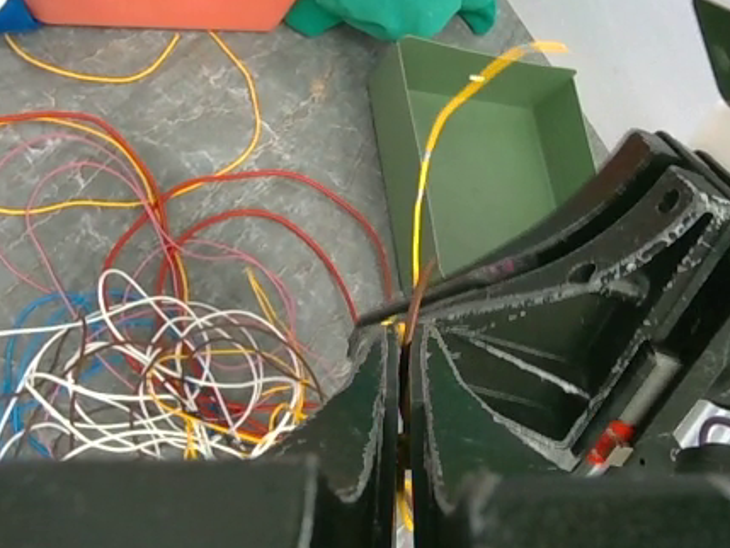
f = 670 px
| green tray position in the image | (499,172) |
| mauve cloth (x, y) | Not in this picture |
